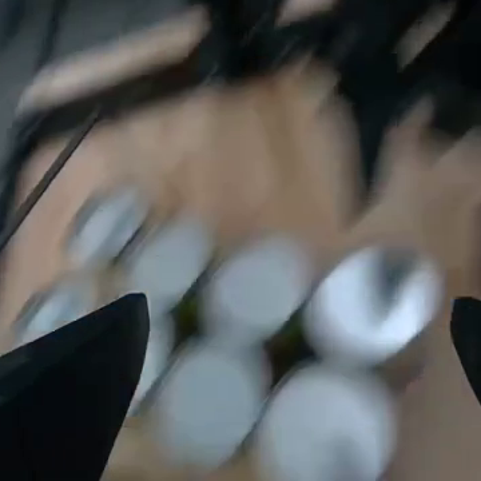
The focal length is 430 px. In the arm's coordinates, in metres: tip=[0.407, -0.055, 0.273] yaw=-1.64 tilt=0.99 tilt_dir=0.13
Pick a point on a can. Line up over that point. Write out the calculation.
Can: at (213, 386)
Where the gripper would land: (370, 428)
Offset right in the picture ≈ -0.084 m
Offset up in the picture ≈ 0.026 m
Picture right, in the arm's axes = (cos(yaw), sin(yaw)) = (cos(-1.64), sin(-1.64)) = (-0.069, -0.998)
Picture up, in the arm's axes = (-sin(yaw), cos(yaw)) = (0.998, -0.069)
Move = offset right × picture right + offset up × picture up = -0.084 × (-0.069, -0.998) + 0.026 × (0.998, -0.069) = (0.032, 0.082) m
Goal = tip + move = (0.407, -0.055) + (0.032, 0.082) = (0.439, 0.027) m
Length of the move = √(0.032² + 0.082²) = 0.088 m
Lined up before moving (within 0.02 m)? 0.088 ≥ 0.02, so no
